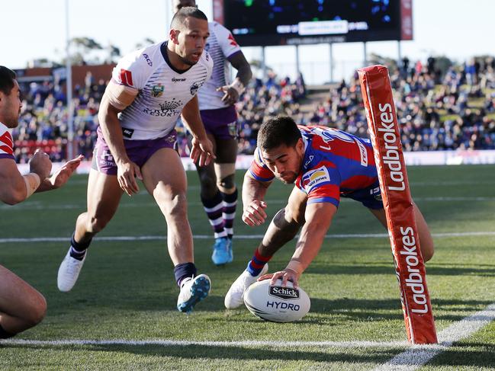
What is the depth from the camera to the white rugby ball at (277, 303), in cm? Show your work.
Edges: (243, 299), (310, 302)
True size across the view: about 34.9 cm
Size in the image = sqrt((310 - 243)^2 + (302 - 299)^2) = 67 px
Focal length: about 1720 px
Distance = focal length * true size / size in the image = 1720 * 34.9 / 67 = 895.9 cm
